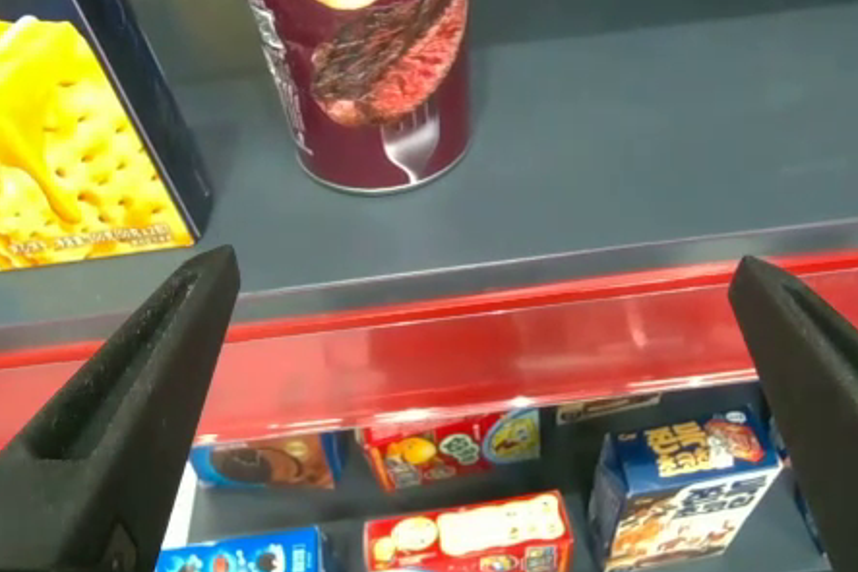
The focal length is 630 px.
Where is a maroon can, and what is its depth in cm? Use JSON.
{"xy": [359, 12], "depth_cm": 17.0}
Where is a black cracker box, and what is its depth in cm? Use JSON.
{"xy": [10, 159], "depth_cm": 17.4}
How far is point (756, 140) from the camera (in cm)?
22.1
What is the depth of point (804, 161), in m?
0.214
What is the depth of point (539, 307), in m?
0.186
